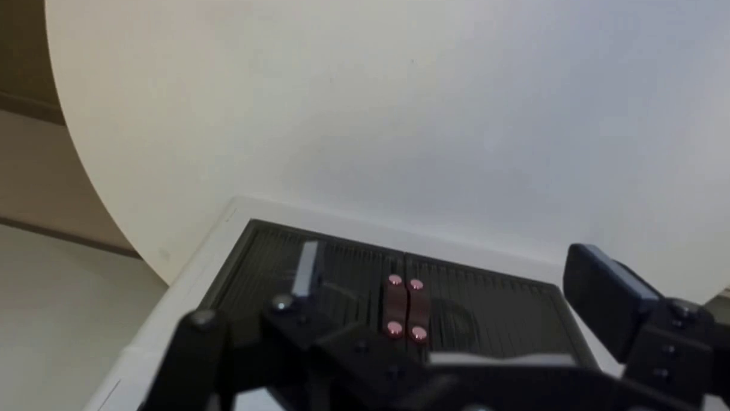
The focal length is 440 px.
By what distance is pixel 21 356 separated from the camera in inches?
25.16

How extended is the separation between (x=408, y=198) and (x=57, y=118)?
1.21 m

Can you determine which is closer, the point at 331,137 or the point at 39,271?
the point at 331,137

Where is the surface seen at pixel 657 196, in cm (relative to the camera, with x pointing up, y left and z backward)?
(1.1, -35.5, -53.9)

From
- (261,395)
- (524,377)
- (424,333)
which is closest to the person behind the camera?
(524,377)

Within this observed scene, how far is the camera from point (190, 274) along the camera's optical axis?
0.46 metres

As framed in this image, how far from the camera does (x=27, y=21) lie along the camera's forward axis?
1.18m

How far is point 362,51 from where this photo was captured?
0.49m

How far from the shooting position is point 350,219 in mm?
589

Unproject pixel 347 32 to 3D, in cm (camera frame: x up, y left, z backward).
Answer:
(18.8, 1.9, -48.0)

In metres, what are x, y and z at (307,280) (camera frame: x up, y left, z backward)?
(-0.022, 0.017, -0.128)

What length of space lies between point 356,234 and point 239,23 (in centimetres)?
28.3

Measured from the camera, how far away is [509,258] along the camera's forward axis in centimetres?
58.8

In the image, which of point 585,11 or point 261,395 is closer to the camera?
point 261,395

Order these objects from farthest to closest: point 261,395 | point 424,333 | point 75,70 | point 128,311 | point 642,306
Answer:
point 128,311 > point 75,70 > point 424,333 > point 261,395 > point 642,306

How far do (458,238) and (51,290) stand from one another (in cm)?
68.2

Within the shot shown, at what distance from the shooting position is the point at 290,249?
51.8cm

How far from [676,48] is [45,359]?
0.90m

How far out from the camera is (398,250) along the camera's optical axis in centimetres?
56.0

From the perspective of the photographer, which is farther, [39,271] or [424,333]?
[39,271]

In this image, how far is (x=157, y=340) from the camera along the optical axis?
0.39 m

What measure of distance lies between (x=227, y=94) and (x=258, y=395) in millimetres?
343

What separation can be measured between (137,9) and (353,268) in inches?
14.79
